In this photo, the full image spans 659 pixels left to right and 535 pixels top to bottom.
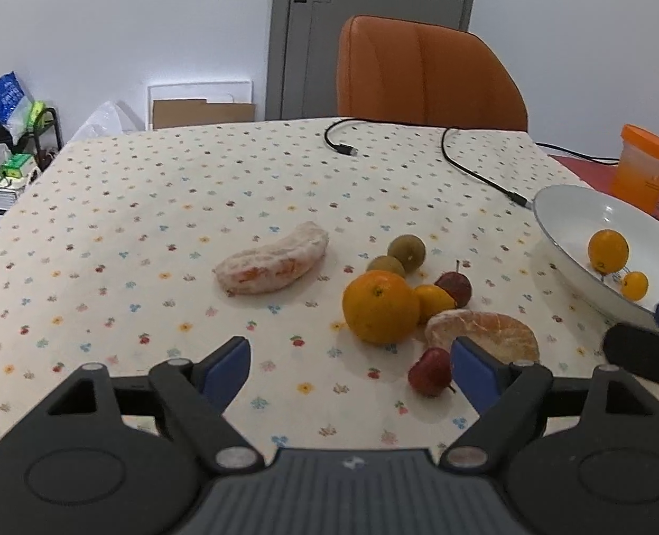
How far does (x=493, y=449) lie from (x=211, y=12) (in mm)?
1728

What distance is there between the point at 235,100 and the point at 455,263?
1537 mm

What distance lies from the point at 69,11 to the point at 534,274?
1874mm

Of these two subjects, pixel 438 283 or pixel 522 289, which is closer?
pixel 438 283

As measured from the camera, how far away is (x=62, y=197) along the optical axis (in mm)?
319

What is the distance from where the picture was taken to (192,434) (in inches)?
2.64

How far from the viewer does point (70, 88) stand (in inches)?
52.78

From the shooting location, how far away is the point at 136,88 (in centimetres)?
143.4

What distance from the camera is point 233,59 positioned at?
4.813 ft

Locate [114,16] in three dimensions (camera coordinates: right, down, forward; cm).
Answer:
(-92.0, -102.3, 120.8)

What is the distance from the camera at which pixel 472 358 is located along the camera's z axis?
119 mm

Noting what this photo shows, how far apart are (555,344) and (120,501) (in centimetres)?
25.3

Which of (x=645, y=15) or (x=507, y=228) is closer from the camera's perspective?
(x=507, y=228)

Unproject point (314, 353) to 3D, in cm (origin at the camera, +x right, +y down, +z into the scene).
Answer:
(-0.8, 4.7, 21.3)

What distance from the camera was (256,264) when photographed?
23.7 centimetres

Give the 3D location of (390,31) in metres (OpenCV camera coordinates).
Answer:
(0.105, -0.422, 0.606)

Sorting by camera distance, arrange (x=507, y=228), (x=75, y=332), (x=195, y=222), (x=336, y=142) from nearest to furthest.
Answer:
(x=75, y=332), (x=195, y=222), (x=507, y=228), (x=336, y=142)

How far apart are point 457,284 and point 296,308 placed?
0.102 metres

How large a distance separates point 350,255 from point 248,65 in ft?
5.002

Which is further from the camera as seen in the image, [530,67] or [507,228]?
[530,67]

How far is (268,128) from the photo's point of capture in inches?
18.88

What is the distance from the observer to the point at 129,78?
4.583 feet

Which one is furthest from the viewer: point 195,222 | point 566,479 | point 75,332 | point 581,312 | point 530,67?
point 530,67
